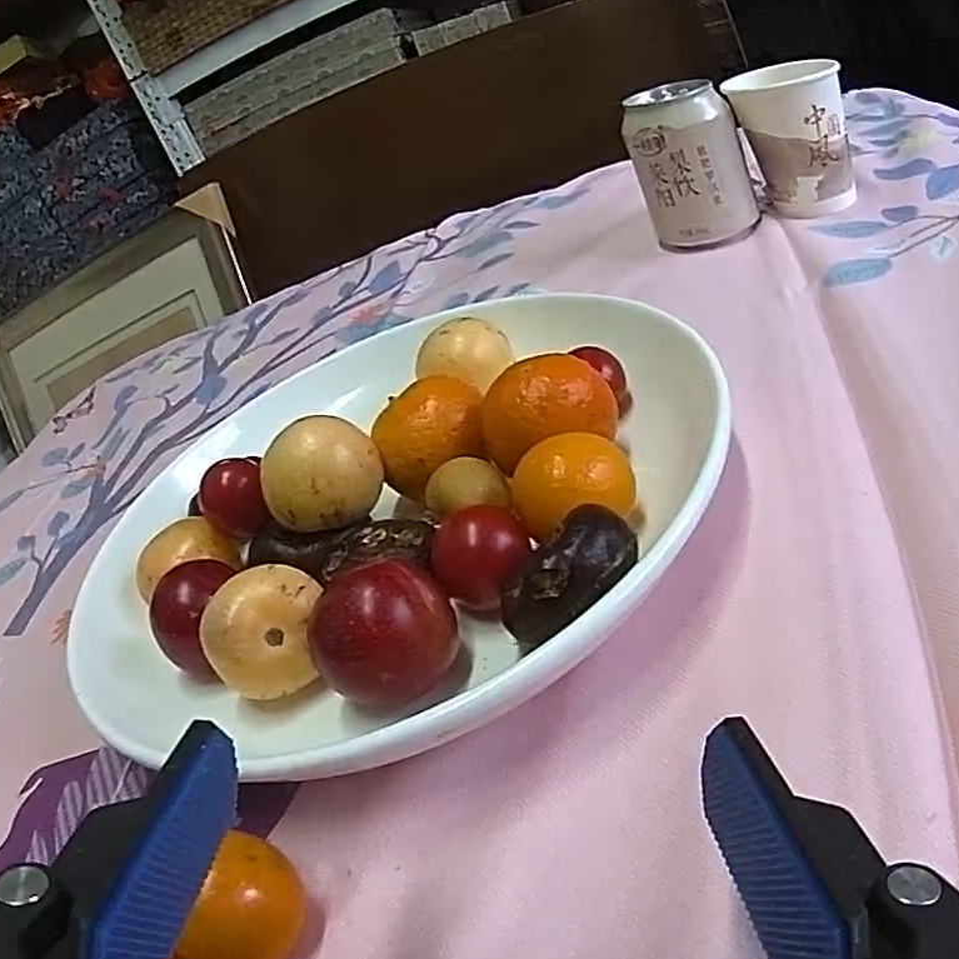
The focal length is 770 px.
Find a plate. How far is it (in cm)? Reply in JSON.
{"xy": [130, 690], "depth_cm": 24.7}
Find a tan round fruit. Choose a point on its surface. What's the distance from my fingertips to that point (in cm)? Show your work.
Where the fingertips would meet: pixel (479, 744), depth: about 12.9 cm
Tan round fruit: pixel (255, 617), depth: about 21.8 cm
Ahead = object depth - fingertip depth = 21.8 - 12.9 = 8.9 cm
Right of the fingertips: about -6.5 cm
Down from the fingertips: about -1.2 cm
Total distance = sqrt(ahead^2 + right^2 + down^2) = sqrt(8.9^2 + (-6.5)^2 + (-1.2)^2) = 11.1 cm
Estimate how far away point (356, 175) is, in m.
1.119
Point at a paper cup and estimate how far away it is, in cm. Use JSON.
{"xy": [790, 109], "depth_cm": 34.4}
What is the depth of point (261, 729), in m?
0.225
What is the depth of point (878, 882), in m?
0.070
